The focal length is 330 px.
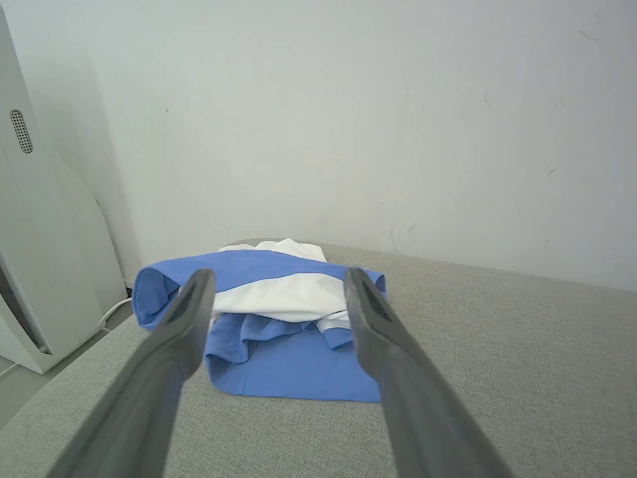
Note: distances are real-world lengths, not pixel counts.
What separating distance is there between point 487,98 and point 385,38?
0.637ft

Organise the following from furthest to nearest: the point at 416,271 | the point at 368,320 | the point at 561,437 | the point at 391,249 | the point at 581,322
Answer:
the point at 391,249 > the point at 416,271 > the point at 581,322 > the point at 561,437 > the point at 368,320

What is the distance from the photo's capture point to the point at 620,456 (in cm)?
22.6

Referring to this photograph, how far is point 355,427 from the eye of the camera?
24.7 centimetres

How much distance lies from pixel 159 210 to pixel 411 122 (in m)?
0.671

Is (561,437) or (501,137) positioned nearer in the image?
(561,437)

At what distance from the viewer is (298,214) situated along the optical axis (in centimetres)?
73.9

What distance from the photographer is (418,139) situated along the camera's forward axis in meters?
0.599

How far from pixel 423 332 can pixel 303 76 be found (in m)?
0.499

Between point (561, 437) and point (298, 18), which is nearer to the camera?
point (561, 437)

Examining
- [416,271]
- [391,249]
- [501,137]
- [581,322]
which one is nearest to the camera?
[581,322]

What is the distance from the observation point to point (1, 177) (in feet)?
1.871

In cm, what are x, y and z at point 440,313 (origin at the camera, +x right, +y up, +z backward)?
(13.1, -8.0, -36.7)

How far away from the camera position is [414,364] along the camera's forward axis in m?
0.069

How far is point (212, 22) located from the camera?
609 millimetres

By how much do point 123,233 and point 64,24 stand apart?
557mm

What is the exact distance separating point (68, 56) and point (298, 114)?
616mm

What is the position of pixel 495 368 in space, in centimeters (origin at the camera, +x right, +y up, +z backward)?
(15.2, -11.2, -29.4)

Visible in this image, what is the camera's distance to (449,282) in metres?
0.433

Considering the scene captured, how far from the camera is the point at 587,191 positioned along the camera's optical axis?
1.831ft

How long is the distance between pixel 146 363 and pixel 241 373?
242mm

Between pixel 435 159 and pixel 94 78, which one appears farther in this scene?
pixel 94 78

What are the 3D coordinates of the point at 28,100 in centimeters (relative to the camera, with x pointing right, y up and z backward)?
(-58.4, 27.9, -59.0)
